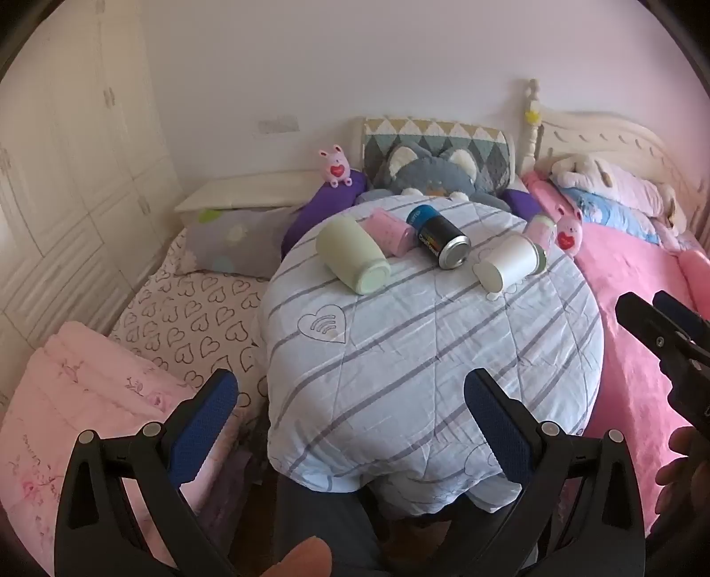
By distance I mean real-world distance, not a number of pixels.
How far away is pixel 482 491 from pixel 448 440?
7.16 inches

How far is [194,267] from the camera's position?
3.760 ft

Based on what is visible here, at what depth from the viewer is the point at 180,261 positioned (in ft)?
3.873

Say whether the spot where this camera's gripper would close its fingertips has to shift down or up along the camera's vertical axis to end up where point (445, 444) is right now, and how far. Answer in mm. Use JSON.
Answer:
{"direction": "down", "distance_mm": 118}

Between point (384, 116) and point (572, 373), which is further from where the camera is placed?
point (384, 116)

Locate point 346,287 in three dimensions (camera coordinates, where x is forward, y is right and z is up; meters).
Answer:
(0.398, -0.003, 0.008)

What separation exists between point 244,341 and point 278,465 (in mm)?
595

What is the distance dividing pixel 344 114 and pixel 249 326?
109.1 centimetres

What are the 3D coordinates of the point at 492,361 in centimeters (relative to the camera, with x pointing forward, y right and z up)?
(28.9, 17.2, -8.2)

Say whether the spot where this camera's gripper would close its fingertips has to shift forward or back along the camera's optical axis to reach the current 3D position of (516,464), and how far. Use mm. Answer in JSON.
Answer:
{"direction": "back", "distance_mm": 69}

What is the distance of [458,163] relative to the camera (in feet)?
3.066

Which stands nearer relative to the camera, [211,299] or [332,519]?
[332,519]

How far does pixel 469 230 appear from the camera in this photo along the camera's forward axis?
0.487 metres

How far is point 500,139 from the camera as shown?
935 millimetres

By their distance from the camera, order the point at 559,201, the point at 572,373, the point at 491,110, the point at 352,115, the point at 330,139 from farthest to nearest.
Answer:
the point at 330,139 → the point at 352,115 → the point at 491,110 → the point at 559,201 → the point at 572,373

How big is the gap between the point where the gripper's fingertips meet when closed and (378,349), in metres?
0.194

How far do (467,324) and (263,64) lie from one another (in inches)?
60.91

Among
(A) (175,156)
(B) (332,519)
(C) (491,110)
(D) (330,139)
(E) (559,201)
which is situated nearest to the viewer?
(B) (332,519)

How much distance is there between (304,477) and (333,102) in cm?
145.7

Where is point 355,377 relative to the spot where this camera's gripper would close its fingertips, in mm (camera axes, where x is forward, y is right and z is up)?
(164, 7, -59)

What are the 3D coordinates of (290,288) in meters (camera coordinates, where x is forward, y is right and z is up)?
(0.403, -0.086, 0.006)

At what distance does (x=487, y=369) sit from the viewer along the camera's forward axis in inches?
11.10

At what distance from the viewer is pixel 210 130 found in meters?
1.345

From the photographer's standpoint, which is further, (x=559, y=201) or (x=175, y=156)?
(x=175, y=156)

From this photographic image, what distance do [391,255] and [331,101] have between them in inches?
44.75

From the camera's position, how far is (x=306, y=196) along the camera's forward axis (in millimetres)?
1211

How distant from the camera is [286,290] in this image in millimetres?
401
